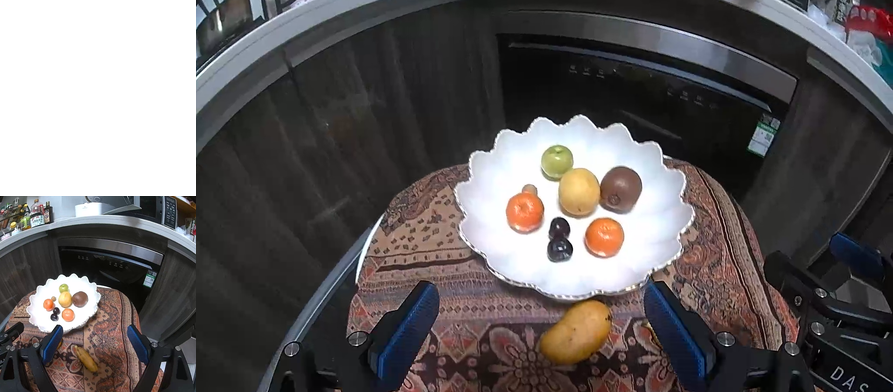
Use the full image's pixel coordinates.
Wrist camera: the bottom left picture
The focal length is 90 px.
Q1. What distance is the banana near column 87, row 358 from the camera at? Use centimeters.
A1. 20.7 cm

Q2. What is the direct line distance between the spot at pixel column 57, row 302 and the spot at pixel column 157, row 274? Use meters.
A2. 0.460 m

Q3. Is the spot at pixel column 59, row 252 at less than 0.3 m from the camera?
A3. no

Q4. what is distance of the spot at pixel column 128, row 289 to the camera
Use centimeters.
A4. 48.5 cm

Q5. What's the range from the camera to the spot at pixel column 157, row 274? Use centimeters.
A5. 34.9 cm

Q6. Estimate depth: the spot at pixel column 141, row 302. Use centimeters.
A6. 48.6 cm

